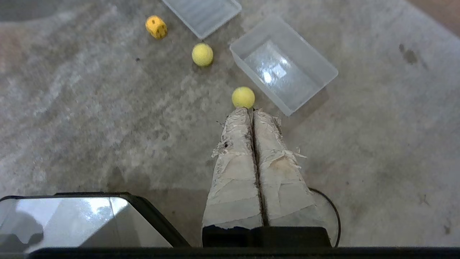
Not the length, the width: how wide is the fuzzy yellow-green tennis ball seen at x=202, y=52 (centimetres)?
6.3 cm

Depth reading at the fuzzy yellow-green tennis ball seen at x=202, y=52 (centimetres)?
69.3 cm

